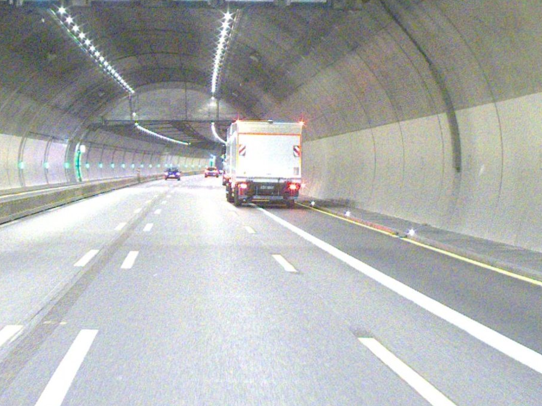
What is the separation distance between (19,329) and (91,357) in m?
2.46

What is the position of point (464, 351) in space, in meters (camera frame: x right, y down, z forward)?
(1.71, 1.30, 18.20)

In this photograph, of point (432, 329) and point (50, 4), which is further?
point (50, 4)

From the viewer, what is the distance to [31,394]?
44.7 ft

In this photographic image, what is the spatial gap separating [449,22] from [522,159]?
4.30 meters

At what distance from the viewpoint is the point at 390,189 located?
74111 mm

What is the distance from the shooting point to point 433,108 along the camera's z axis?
59184 mm

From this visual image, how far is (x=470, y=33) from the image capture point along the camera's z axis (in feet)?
149

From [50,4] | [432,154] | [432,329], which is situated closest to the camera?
[432,329]

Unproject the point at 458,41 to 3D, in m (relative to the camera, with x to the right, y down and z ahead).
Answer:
(4.35, -3.72, 47.75)

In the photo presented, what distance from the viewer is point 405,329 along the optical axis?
2037cm

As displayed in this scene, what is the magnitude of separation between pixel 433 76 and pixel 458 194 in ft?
11.4

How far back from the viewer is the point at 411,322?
21730mm

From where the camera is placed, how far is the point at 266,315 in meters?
21.7

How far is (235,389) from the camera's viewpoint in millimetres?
14459

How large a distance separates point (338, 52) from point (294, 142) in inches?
226

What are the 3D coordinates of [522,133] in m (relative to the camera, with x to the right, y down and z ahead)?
(5.38, -1.49, 44.18)

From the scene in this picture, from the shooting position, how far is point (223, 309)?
22.4 m

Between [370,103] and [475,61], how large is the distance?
98.3ft

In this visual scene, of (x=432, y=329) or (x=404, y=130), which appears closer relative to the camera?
(x=432, y=329)

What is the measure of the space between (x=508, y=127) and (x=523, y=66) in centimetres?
466

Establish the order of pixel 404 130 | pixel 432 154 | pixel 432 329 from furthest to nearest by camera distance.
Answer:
pixel 404 130 > pixel 432 154 > pixel 432 329

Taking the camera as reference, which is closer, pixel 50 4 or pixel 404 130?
pixel 50 4
